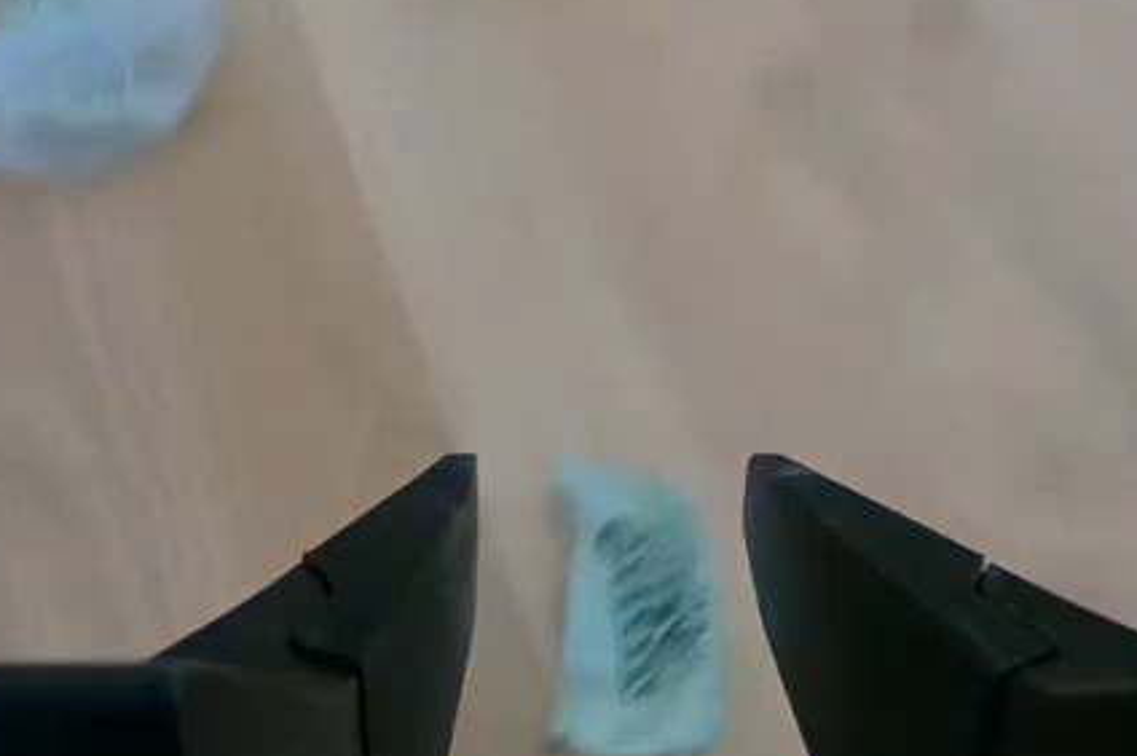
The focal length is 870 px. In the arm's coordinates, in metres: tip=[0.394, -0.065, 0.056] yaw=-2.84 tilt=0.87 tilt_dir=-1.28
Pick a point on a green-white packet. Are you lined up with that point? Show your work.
Green-white packet: pixel (634, 617)
Going straight down, the gripper lands at: (578, 603)
Gap right in the image ≈ 0.010 m
Gap up in the image ≈ -0.002 m
Image right, in the arm's axes = (cos(yaw), sin(yaw)) = (cos(-2.84), sin(-2.84)) = (-0.955, -0.297)
Image up, in the arm's axes = (-sin(yaw), cos(yaw)) = (0.297, -0.955)
Move = gap right * image right + gap up * image up = 0.010 * (-0.955, -0.297) + (-0.002) * (0.297, -0.955) = (-0.010, -0.001) m
Target = tip + move = (0.394, -0.065) + (-0.010, -0.001) = (0.384, -0.066) m
Distance to move = sqrt((-0.010)^2 + (-0.001)^2) = 0.010 m
Lined up (within 0.02 m)? 0.010 < 0.02, so yes
